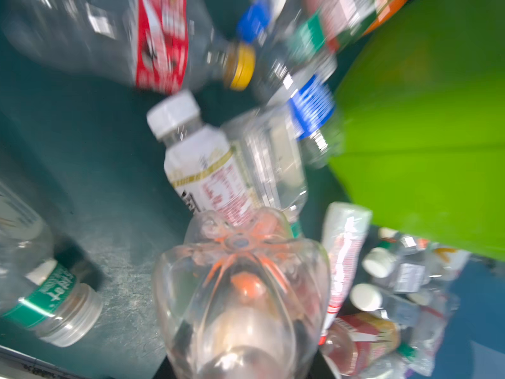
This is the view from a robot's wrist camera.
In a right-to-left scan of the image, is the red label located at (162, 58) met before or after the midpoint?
After.
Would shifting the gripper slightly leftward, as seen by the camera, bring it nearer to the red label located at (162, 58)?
Yes.
